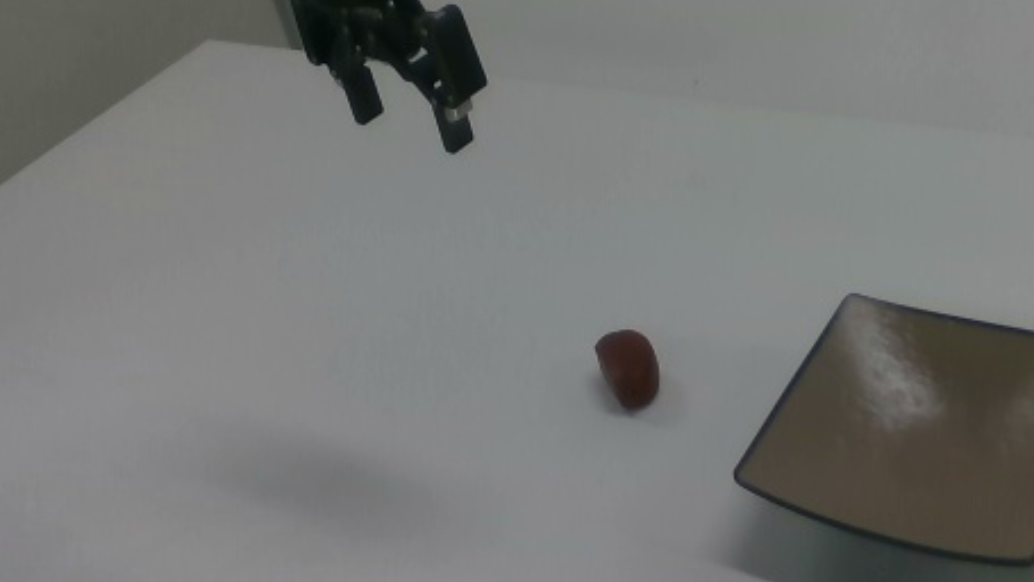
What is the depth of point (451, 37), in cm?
85.9
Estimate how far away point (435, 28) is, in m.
0.849
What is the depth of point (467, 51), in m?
0.870
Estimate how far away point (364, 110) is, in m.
0.966
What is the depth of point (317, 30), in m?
0.937
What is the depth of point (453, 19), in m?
0.859
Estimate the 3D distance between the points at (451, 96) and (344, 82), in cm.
11.6
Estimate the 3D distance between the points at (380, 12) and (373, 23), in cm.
1.4
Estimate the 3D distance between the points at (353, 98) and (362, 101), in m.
0.008
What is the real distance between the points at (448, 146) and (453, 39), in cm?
8.2
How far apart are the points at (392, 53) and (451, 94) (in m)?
0.048
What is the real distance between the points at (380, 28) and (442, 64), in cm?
5.3
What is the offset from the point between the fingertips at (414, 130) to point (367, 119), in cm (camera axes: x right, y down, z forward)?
-3.7, -0.9, 2.2
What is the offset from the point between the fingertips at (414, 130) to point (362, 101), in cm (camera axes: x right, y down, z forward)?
-3.9, -2.1, 1.5
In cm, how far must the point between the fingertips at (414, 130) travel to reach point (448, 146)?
4.9
